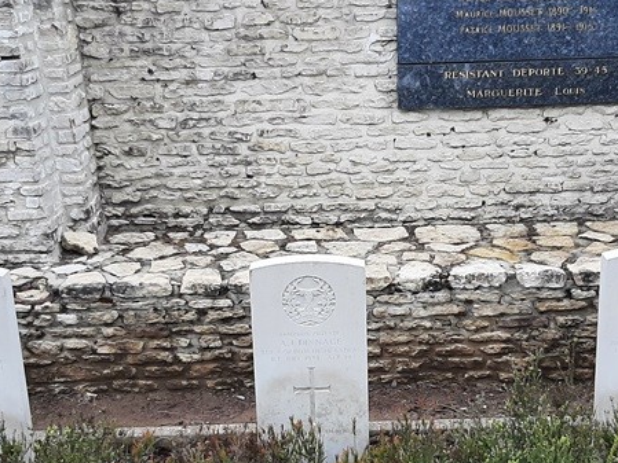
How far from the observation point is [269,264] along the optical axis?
182 inches

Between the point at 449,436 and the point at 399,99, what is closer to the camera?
the point at 449,436

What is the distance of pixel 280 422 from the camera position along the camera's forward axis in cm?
492

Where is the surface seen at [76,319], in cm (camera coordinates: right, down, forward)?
(-144, 55, 593)

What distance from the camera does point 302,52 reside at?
6.52 metres

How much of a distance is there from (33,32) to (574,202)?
389cm

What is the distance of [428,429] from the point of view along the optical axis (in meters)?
4.70

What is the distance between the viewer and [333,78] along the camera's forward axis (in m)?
6.57

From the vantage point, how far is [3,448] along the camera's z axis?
181 inches

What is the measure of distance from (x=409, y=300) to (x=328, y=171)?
4.65 feet

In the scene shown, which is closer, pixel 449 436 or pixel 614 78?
pixel 449 436

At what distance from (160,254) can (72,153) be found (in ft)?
3.00

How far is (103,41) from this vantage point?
6.53m

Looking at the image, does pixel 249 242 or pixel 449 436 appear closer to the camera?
pixel 449 436

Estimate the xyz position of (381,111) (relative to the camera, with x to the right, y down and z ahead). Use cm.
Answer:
(52, -85, 663)

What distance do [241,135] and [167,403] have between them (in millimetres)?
1970

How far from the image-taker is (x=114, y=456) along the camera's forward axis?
4642 mm

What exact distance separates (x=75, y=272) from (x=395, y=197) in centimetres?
232

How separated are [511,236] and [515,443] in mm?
2132

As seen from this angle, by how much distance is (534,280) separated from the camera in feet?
18.6

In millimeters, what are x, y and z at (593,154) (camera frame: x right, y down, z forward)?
(2056, -556, 6662)
